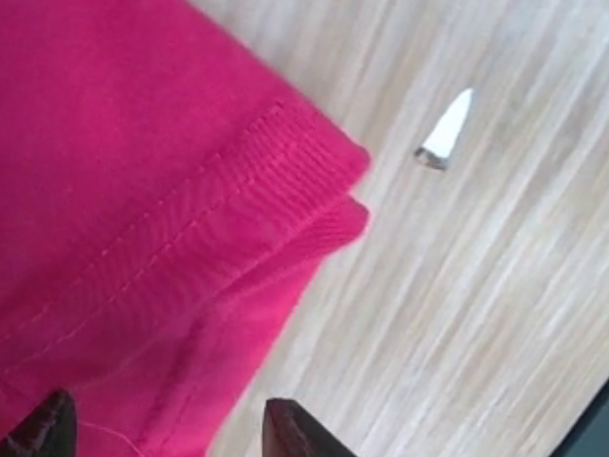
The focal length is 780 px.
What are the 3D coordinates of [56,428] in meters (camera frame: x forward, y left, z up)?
(0.116, 0.039, -0.031)

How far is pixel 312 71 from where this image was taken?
0.14 metres

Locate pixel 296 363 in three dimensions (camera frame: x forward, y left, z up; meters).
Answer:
(0.177, 0.002, -0.031)

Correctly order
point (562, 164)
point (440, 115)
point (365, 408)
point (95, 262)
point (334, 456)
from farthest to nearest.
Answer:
point (365, 408)
point (562, 164)
point (440, 115)
point (95, 262)
point (334, 456)

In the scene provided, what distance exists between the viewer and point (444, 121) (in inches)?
6.17

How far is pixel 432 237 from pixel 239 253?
0.170ft

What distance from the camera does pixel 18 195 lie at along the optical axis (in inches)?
4.86

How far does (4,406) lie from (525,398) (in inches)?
5.68

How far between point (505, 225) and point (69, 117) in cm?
10.1

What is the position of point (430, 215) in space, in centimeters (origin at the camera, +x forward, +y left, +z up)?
(16.9, -2.6, 0.2)

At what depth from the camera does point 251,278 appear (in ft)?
0.49

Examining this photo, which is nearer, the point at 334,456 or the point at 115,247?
the point at 334,456

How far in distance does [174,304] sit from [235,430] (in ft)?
0.18

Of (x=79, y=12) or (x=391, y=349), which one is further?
(x=391, y=349)

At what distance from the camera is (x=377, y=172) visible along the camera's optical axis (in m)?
0.16

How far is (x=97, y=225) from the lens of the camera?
0.13 metres

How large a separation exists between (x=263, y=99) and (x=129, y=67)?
0.075 ft

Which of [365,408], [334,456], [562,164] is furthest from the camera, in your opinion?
[365,408]

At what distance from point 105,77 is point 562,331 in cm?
14.1

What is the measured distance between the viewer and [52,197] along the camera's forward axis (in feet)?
0.41

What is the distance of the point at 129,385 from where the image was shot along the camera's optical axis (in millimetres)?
152

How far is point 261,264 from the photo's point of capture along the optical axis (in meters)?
0.15
